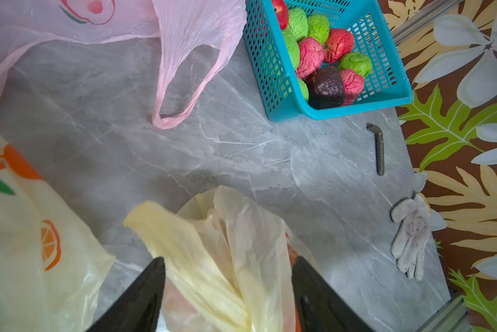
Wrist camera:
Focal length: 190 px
The camera sees the bag at (18, 23) at a depth of 21.3 centimeters.
The lateral move that lines the hand up with the bag at (18, 23) is 23.8 centimeters left.
On the wrist cam picture, the bag at (18, 23) is away from where the fingers aim, vertically, by 12.4 centimeters up.
